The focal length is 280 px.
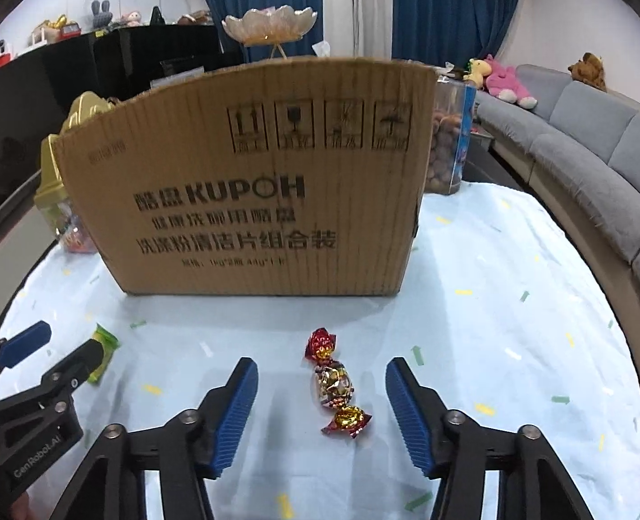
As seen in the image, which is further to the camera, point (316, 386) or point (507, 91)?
point (507, 91)

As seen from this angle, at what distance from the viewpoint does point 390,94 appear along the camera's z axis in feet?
0.33

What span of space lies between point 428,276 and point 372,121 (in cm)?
13.8

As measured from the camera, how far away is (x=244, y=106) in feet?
0.35

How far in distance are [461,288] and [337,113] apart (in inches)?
6.30

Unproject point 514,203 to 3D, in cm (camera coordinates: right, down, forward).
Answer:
(24.9, -7.9, 29.1)

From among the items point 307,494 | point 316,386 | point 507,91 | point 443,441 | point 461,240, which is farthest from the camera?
point 507,91

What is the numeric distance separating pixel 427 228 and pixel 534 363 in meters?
0.16

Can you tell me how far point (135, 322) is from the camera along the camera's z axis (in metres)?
0.18

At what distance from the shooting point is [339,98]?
105 millimetres

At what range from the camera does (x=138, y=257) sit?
6.71 inches

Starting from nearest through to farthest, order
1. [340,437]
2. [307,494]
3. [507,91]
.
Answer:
[307,494], [340,437], [507,91]

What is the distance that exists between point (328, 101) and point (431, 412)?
0.408 feet

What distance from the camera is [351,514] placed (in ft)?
0.30

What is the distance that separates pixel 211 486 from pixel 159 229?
153 mm

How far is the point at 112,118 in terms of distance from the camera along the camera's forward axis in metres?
0.10

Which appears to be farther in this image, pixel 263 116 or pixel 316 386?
pixel 316 386

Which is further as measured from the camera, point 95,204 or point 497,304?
point 497,304

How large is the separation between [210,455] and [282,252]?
12.3 centimetres

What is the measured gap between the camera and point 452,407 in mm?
130

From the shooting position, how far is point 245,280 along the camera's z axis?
18.5cm

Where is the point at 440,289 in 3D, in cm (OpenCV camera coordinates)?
(9.2, 2.1, 19.7)

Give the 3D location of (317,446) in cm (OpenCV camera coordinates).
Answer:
(-0.2, 9.5, 12.0)
